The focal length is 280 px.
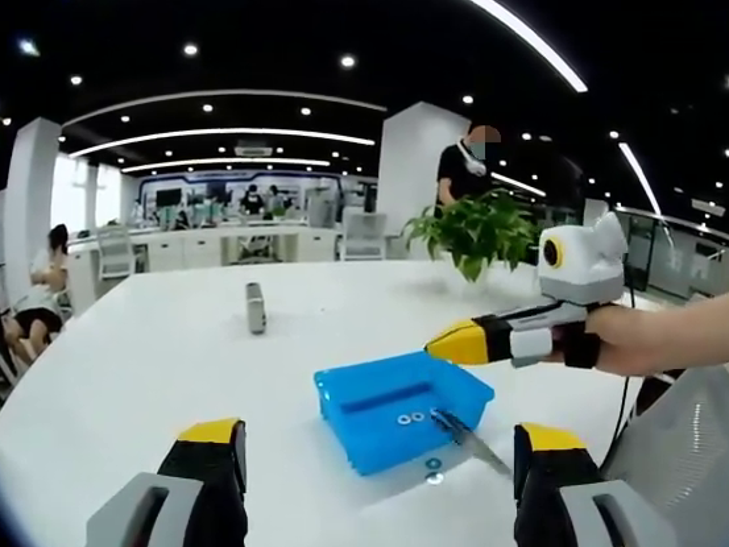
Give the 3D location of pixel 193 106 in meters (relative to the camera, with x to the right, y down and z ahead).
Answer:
(-2.600, -2.543, 3.027)

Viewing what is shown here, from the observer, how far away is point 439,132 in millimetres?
3049

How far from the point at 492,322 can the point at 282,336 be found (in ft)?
1.256

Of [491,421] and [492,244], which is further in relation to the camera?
[492,244]

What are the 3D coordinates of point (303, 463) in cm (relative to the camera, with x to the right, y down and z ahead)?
(-6.1, 17.8, 21.6)

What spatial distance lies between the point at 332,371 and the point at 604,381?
46.6cm

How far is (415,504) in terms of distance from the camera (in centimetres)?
17.3

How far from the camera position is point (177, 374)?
0.321 metres

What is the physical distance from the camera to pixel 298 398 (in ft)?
1.039

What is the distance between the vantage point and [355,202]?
534.9cm

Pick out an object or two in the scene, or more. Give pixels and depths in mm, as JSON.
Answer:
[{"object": "container", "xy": [380, 426], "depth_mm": 273}, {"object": "tweezers", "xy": [473, 442], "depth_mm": 245}]

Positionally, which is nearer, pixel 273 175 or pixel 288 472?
pixel 288 472

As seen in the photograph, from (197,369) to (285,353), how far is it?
5.82 inches

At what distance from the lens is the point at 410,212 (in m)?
3.221

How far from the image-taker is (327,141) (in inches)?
195.39

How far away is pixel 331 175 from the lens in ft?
16.963

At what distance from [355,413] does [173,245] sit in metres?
2.622

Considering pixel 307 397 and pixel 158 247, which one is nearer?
pixel 307 397
